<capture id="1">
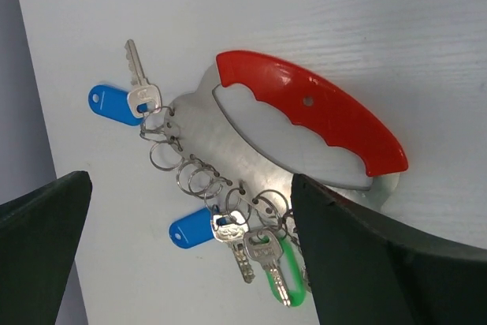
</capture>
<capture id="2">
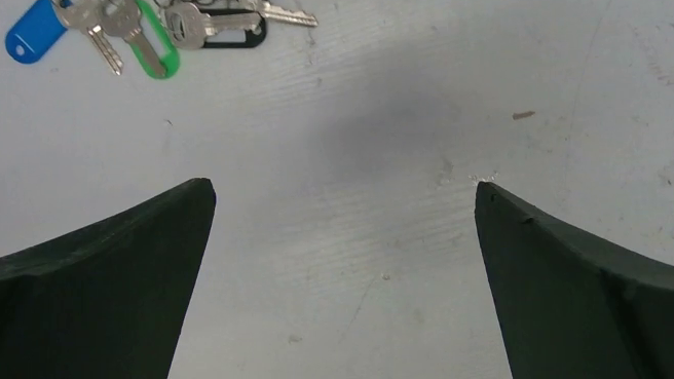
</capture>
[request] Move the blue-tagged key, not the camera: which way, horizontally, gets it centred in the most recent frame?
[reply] Right.
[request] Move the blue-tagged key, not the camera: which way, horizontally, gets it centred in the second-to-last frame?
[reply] Right.
